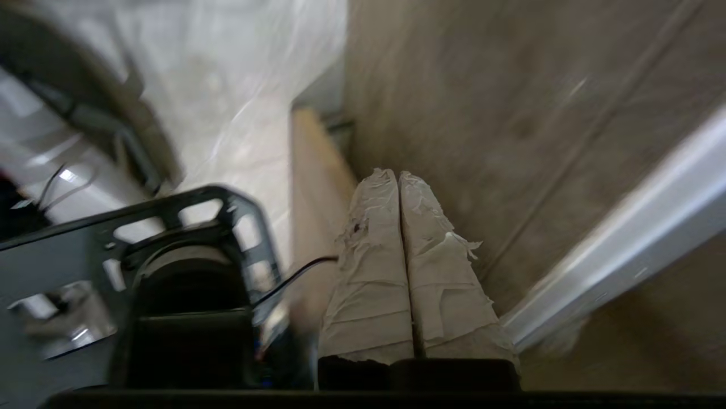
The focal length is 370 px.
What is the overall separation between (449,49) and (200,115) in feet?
1.625

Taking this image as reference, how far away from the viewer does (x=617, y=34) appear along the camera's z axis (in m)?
0.291

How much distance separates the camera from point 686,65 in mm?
255

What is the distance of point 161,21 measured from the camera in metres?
0.560

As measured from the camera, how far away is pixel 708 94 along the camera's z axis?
0.250 metres

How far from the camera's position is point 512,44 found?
1.265 feet

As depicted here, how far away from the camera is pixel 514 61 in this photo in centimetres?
39.1

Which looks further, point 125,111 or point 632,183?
point 125,111

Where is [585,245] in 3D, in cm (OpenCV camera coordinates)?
(22.8, 4.2, 37.6)

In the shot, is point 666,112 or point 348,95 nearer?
point 666,112

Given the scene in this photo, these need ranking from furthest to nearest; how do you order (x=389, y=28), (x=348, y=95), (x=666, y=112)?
1. (x=348, y=95)
2. (x=389, y=28)
3. (x=666, y=112)

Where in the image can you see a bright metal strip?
(624, 250)

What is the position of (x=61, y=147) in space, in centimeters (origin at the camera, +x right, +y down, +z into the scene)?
(-36.8, -7.0, 43.7)

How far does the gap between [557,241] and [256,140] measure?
0.654 m

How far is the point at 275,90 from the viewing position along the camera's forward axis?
0.745 meters

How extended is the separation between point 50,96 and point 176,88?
0.856 ft

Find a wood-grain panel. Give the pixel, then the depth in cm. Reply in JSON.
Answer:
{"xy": [481, 113], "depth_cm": 46.0}

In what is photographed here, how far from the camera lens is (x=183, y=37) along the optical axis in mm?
590

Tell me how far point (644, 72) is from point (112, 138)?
58.4cm
